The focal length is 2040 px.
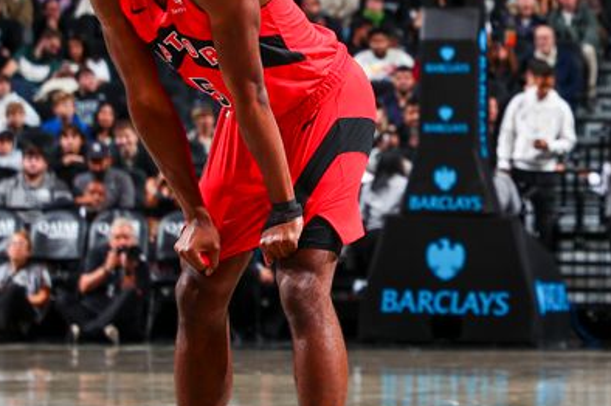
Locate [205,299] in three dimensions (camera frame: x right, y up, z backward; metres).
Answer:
(-0.27, -0.26, -5.53)

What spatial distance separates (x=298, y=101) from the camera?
554 centimetres

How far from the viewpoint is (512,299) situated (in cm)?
1503

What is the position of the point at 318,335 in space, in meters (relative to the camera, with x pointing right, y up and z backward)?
(0.03, -0.35, -5.38)

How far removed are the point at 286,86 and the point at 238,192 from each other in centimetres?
32

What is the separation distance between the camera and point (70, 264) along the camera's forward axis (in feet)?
55.4

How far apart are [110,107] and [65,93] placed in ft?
2.15

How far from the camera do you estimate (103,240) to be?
16.5 m

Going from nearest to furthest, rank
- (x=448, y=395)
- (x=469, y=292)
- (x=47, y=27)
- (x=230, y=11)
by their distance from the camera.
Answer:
(x=230, y=11) → (x=448, y=395) → (x=469, y=292) → (x=47, y=27)

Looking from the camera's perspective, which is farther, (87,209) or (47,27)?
(47,27)

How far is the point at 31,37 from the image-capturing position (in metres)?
21.5

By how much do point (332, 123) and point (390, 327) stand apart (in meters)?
9.81

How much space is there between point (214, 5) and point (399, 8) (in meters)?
15.5

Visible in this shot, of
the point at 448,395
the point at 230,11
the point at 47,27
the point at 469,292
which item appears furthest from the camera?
the point at 47,27

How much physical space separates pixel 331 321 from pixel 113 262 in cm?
1089

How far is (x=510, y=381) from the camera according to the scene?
37.1 ft

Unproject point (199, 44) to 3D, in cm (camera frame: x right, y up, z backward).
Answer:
(-27, 41, -531)

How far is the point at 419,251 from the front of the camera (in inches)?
601

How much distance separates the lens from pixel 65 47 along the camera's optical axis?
20.9 m

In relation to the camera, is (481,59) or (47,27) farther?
(47,27)

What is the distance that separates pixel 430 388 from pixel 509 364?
2.14 meters

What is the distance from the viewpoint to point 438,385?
436 inches

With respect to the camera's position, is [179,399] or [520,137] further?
[520,137]
